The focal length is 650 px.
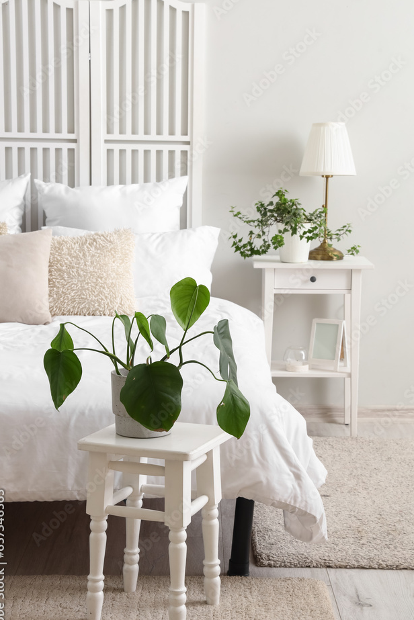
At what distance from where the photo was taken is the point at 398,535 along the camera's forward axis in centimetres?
199

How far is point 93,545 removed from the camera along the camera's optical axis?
146 centimetres

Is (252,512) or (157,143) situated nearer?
(252,512)

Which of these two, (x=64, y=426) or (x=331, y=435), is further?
(x=331, y=435)

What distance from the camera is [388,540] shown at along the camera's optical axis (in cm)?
196

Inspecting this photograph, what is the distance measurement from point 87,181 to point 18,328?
115 cm

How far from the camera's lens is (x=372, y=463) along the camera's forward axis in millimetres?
2606

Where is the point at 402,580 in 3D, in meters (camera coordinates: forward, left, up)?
(1.76, -0.53, -0.73)

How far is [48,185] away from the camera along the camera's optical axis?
2984mm

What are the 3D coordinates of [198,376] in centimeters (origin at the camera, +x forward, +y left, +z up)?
(167, 2, -17)

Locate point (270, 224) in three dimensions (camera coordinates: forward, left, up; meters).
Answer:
(2.97, -0.29, 0.39)

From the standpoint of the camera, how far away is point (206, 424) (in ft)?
5.31

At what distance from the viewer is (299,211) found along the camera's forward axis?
288 centimetres

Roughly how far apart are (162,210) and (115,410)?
164cm

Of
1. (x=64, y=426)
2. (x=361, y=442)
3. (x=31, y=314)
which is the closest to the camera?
(x=64, y=426)

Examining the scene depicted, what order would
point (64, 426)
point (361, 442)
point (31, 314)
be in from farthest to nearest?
point (361, 442)
point (31, 314)
point (64, 426)

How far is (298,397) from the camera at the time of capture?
3264mm

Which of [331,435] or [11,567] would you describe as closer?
[11,567]

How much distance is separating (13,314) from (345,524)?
1315 mm

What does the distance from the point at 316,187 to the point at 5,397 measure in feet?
6.68

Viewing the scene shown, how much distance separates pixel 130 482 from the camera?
5.29 ft

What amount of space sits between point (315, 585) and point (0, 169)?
2.37 metres

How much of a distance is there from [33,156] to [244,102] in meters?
1.05
